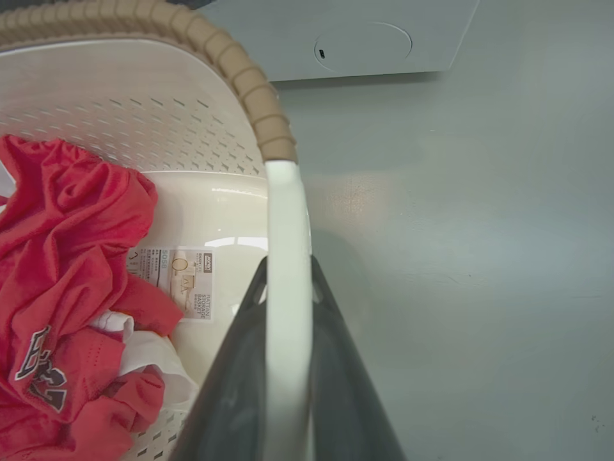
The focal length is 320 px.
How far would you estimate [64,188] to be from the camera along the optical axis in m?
0.175

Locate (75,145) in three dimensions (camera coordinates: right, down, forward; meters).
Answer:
(-0.141, -0.052, 0.185)

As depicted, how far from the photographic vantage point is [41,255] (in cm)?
16.7

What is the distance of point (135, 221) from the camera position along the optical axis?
0.198m

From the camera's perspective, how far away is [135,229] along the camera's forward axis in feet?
0.649

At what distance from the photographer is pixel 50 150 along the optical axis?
179mm

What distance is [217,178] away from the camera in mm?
218

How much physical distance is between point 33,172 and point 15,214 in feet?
0.087

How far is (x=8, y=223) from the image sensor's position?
0.172m

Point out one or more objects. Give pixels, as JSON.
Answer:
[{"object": "basket wall", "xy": [116, 97]}]

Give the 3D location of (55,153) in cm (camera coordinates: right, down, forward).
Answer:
(-14.9, -4.5, 17.9)

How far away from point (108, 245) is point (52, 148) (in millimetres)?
66

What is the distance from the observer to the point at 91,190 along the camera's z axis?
18.2cm
